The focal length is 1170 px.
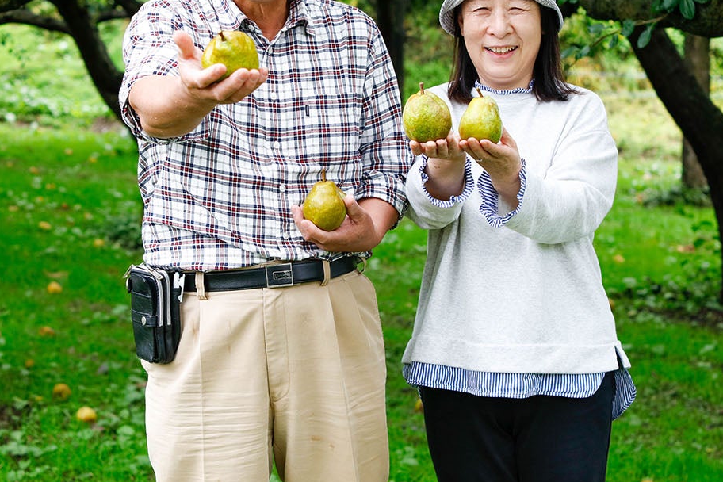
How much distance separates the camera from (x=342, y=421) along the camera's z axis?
263cm

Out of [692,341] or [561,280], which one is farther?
[692,341]

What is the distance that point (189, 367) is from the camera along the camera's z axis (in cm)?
252

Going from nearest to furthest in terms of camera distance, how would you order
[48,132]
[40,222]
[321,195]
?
[321,195] < [40,222] < [48,132]

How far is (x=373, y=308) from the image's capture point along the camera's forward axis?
2775mm

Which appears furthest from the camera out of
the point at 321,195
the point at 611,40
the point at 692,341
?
the point at 692,341

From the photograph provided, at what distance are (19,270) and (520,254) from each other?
277 inches

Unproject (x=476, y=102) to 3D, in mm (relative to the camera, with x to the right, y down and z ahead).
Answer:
(246, -296, 2496)

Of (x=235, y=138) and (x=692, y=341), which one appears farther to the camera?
(x=692, y=341)

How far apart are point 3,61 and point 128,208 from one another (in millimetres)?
13940

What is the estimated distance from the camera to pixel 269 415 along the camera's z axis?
259 centimetres

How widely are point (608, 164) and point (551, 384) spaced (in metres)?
0.50

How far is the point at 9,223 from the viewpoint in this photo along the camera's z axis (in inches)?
426

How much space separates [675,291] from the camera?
9.21 m

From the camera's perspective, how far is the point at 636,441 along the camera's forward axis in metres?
5.79

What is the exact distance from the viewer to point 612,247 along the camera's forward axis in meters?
11.0

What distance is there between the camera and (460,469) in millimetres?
2707

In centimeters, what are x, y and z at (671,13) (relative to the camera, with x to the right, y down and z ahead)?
(118, -87, 447)

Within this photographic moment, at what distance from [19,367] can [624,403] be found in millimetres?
4524

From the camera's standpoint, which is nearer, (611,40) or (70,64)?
(611,40)

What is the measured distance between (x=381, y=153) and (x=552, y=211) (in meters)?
0.47

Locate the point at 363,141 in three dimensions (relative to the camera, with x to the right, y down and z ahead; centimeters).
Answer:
(0, -23, 274)

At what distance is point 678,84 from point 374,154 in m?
5.88
